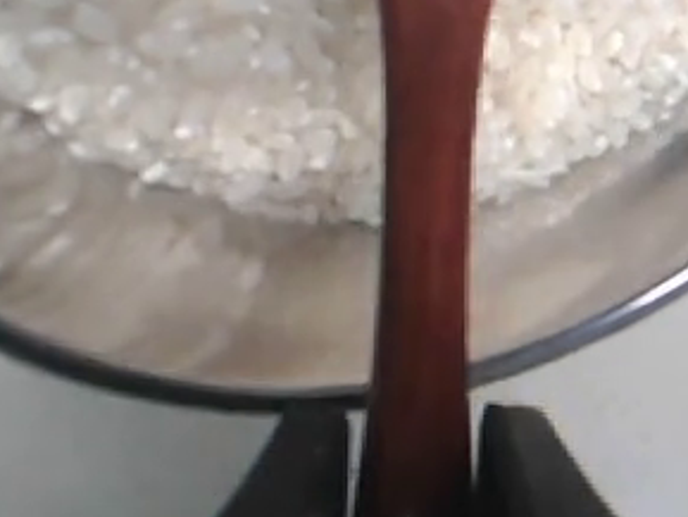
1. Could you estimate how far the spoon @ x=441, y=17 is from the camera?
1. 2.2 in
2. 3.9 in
2.
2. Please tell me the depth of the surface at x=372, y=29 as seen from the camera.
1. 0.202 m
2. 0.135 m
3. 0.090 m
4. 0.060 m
2.
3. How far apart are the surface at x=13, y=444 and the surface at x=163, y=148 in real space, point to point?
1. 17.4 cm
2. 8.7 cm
2.
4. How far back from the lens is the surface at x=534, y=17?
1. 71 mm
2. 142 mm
2.
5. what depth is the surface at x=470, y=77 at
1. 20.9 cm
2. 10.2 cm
2.
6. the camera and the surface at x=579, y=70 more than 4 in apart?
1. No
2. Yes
2.
